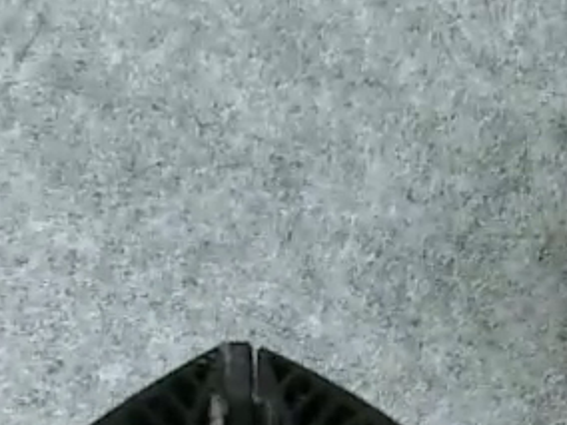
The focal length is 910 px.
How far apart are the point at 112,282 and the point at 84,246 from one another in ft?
0.036

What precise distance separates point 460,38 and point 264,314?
82 millimetres

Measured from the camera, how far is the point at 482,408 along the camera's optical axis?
0.780ft

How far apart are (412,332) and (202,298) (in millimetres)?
54

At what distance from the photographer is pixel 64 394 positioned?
0.729ft

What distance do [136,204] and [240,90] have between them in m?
0.037

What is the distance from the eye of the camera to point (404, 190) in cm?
22.4

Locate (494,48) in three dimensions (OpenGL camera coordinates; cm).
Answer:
(5.1, 3.9, -21.9)

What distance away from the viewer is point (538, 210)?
0.751ft

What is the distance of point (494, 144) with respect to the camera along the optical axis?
0.224 meters

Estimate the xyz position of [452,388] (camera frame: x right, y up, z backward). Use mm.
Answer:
(44, -46, -235)

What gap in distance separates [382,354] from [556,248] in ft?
0.171

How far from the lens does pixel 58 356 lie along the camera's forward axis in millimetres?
221

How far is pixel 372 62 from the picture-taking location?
0.709 ft

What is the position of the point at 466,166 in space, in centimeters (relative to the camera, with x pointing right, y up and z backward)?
(4.5, 1.1, -22.4)

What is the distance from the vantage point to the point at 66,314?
21.9 cm

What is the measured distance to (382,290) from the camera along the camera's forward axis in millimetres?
228
